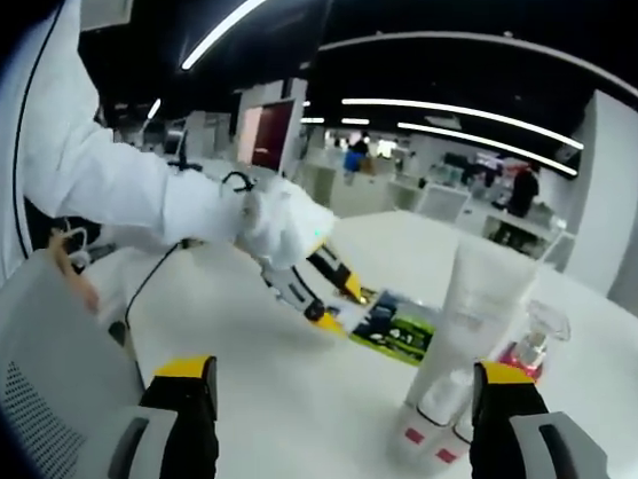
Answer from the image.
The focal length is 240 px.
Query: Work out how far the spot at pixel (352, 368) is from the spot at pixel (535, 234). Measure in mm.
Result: 2544
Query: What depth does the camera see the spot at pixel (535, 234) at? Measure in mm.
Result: 1692
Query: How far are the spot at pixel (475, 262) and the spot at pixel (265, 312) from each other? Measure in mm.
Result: 295
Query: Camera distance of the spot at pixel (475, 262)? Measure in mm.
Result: 134
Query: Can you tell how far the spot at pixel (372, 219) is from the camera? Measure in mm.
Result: 916
